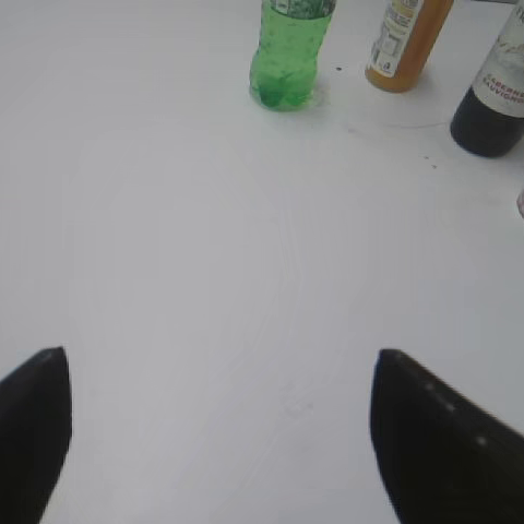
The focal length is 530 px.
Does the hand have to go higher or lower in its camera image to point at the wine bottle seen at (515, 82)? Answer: Up.
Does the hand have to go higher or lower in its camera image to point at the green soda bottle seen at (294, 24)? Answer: Up.
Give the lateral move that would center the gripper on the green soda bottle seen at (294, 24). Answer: Right: 5.8 centimetres.
